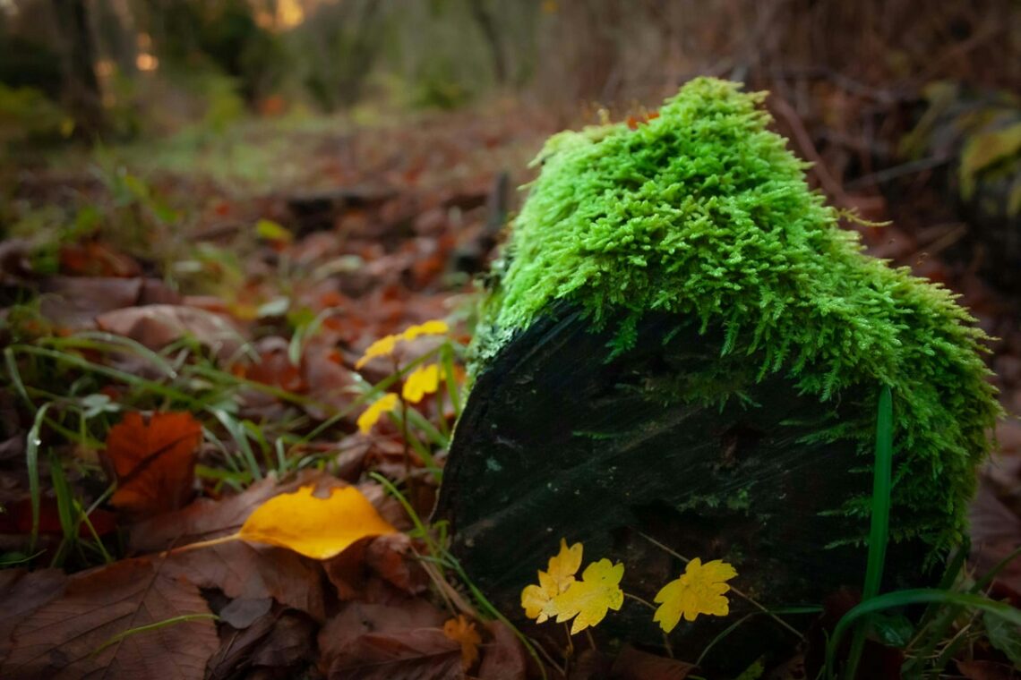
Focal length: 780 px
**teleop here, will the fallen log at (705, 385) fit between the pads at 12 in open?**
Yes

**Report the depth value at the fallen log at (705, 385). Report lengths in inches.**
11.5 in

